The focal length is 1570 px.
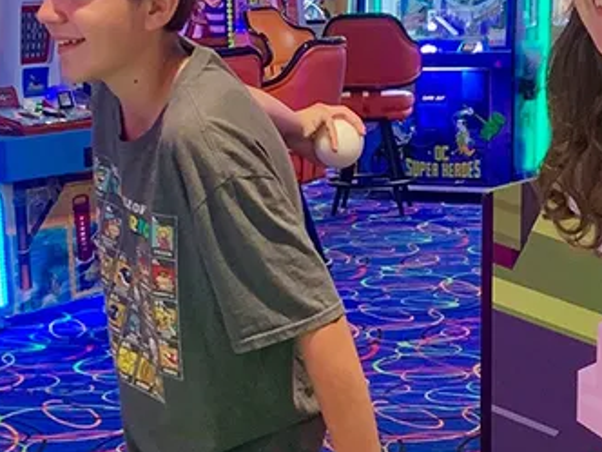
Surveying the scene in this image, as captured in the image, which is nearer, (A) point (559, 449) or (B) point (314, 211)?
(A) point (559, 449)

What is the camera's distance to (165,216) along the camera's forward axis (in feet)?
6.18

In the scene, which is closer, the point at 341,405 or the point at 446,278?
the point at 341,405

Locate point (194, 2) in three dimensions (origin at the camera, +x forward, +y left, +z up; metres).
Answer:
(2.03, 0.14, 0.29)

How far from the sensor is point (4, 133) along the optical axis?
5550mm

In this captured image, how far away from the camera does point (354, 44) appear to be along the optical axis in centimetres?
794

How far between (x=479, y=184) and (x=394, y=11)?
1.06 meters

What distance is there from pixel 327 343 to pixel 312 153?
0.45m

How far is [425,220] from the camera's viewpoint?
25.5 feet

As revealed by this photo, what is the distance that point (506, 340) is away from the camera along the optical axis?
3.51 meters

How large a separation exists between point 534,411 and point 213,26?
5.68 meters

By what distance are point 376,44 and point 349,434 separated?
6.27 meters

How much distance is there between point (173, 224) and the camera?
188 centimetres

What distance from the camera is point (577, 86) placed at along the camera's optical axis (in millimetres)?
1407

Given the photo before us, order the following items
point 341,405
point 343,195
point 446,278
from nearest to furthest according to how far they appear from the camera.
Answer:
point 341,405 < point 446,278 < point 343,195

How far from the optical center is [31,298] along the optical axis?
5.82m

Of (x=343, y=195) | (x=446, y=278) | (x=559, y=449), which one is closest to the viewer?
(x=559, y=449)

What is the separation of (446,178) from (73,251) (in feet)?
9.95

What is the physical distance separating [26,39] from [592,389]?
6689mm

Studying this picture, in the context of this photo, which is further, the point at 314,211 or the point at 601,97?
the point at 314,211

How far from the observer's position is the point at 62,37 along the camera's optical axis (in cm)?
192

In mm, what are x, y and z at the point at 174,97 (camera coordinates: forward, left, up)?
(1909, 154, 157)

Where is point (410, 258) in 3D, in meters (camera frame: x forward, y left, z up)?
(6.75, -0.47, -0.14)
